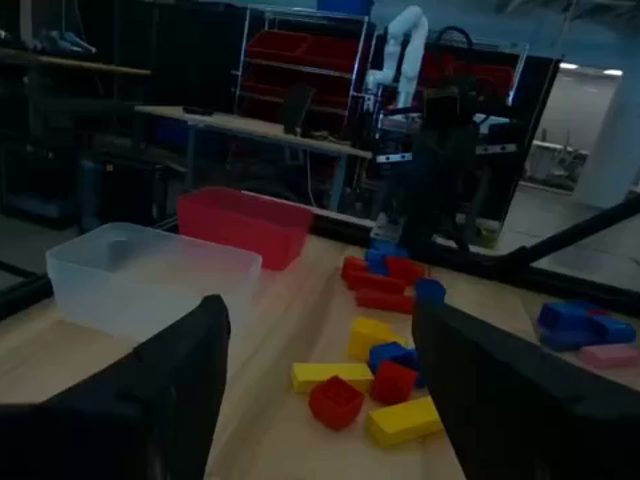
<question>Range to the spot at pixel (598, 244)? I need it in cm. No need to be exact. Number only.</question>
<answer>83</answer>
<question>What's the straight distance from the spot at pixel (558, 376) over to the spot at pixel (74, 340)? I need it in cm. No need to be exact. Number only.</question>
<answer>41</answer>
<question>How long would a straight line from the spot at pixel (147, 230) to the spot at pixel (282, 48) be? I need it in cm. No need to be exact. Number only.</question>
<answer>302</answer>
<question>I'd like the distance from the camera to the spot at pixel (74, 340). I need it in cm. No need to be exact. Number only.</question>
<answer>37</answer>
<question>Let me check the distance from the spot at pixel (598, 244) to the spot at pixel (408, 395). I need it in cm. No need to be exact. Number only.</question>
<answer>64</answer>
<question>Where along the depth axis is the spot at pixel (558, 376), counting from the camera? I need it in cm. No need to be exact. Number only.</question>
<answer>7</answer>
<question>The spot at pixel (42, 204) closer than the spot at pixel (282, 48)? True or false?</question>
<answer>True</answer>
<question>At what distance from the camera does the spot at pixel (408, 395) appear? I need it in cm. No need to be exact. Number only.</question>
<answer>38</answer>
